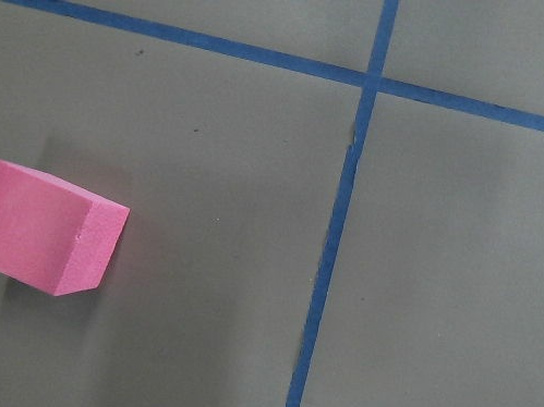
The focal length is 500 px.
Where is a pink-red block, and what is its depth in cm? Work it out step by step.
Position in the image: (44, 229)
Endpoints: (22, 281), (65, 181)
Size in pixels = sqrt((65 - 22)**2 + (281 - 181)**2) = 109 px
True size ~ 6.3 cm
Depth = focal length * true size / size in pixels = 500 * 6.3 / 109 = 28.9 cm
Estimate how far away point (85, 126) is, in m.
0.345
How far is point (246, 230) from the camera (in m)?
0.347
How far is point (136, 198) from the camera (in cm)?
34.7
